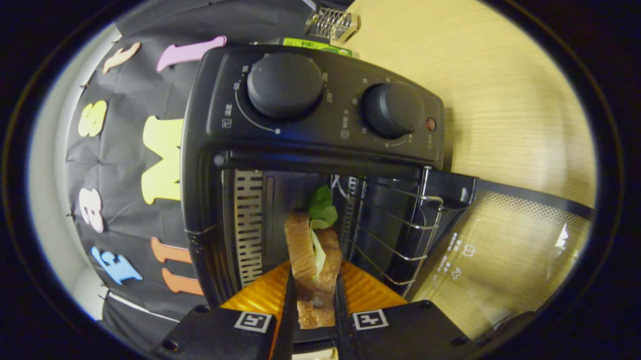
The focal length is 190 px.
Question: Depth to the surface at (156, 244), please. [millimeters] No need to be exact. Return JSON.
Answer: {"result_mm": 516}

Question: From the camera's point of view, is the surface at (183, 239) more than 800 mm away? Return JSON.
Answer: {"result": false}

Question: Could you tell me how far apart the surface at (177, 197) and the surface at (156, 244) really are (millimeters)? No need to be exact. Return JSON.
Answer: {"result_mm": 269}

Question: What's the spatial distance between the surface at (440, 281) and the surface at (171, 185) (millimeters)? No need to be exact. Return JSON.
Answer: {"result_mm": 741}

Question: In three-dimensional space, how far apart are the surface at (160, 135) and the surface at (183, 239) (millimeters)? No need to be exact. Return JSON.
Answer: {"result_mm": 436}

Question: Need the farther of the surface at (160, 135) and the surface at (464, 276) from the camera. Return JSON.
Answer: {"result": "surface at (160, 135)"}

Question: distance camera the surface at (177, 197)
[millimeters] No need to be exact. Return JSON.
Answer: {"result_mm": 530}

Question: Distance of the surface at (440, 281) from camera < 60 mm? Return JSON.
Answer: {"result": false}

